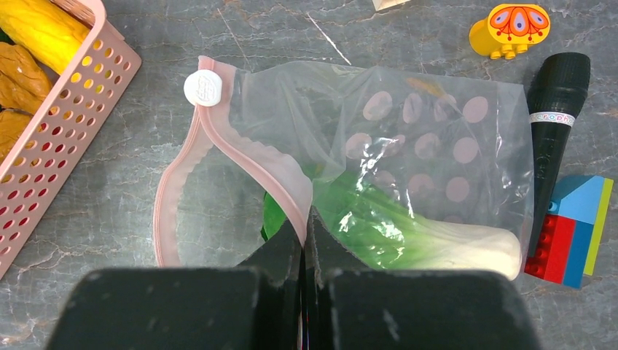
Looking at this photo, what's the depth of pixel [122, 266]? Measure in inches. 11.8 inches.
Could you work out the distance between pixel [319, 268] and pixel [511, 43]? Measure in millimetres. 331 millimetres.
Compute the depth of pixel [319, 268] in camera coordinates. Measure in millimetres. 78 millimetres.
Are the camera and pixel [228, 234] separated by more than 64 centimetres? Nope.
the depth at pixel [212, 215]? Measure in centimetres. 30.8 centimetres.
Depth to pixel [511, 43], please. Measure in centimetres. 30.1 centimetres.
